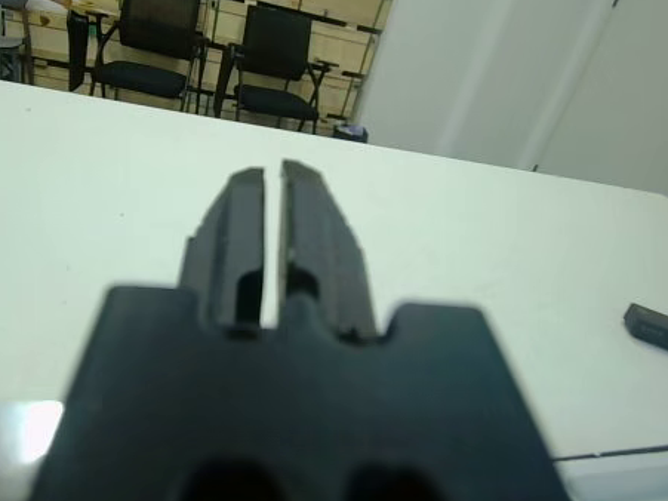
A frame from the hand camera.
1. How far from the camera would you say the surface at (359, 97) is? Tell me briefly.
I'd estimate 2.97 m.
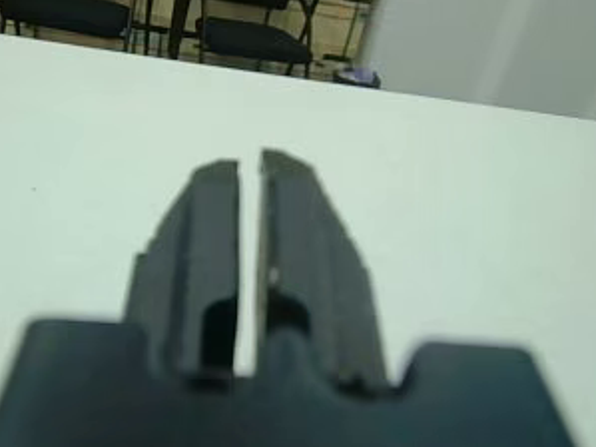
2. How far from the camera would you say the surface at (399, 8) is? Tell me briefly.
I'd estimate 2.77 m.
